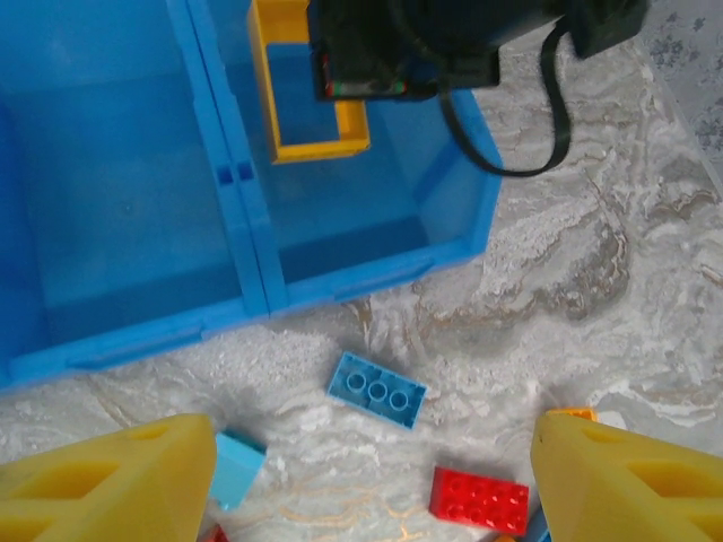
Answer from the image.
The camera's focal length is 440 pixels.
<question>Which one is closer up, point (x=685, y=495) or the light blue brick at pixel (x=377, y=390)? Reply in plain English.</question>
<answer>The nearer one is point (x=685, y=495).</answer>
<question>When you look at this picture and think about how far things are from the camera, which would you say is nearer, the red brick at pixel (x=479, y=498) or point (x=482, y=307)? Reply in plain English.</question>
<answer>The red brick at pixel (x=479, y=498), it seems.</answer>
<question>is point (x=636, y=470) nearer to camera compared to point (x=14, y=203)
Reply YES or NO.</question>
<answer>YES</answer>
<question>How much distance separates the camera from point (x=399, y=430) in centimetres? Reply in plain English.</question>
<answer>It's about 31.9cm away.</answer>
<question>If I'm looking through this camera, how far away is point (x=55, y=162) in centimetres? Reply in plain English.</question>
<answer>Point (x=55, y=162) sits about 32.0cm away.</answer>
